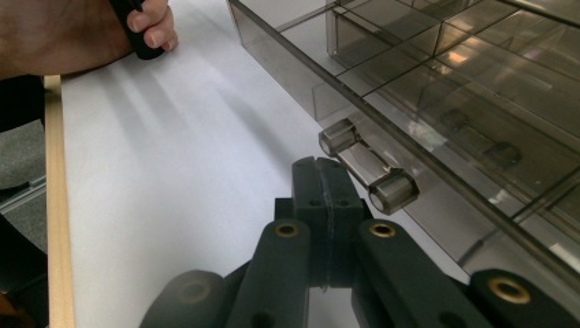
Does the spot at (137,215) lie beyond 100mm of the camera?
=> yes
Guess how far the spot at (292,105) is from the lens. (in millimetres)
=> 187mm
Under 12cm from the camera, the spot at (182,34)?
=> no
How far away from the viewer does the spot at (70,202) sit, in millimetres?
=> 167mm
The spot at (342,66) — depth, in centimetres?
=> 20cm
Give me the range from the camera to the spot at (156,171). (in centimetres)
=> 17cm
